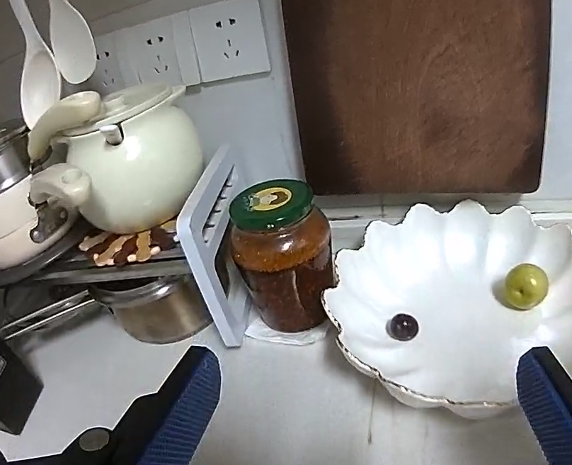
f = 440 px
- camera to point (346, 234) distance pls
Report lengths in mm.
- It's roughly 552 millimetres from the lens.
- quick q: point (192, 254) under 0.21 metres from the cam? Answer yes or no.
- no
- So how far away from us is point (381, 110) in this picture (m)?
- Point (381, 110) sits about 0.432 metres away.
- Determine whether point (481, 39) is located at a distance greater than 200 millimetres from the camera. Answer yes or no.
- yes
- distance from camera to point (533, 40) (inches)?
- It's roughly 13.5 inches from the lens.
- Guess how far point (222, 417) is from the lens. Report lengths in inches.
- 15.6 inches or so.
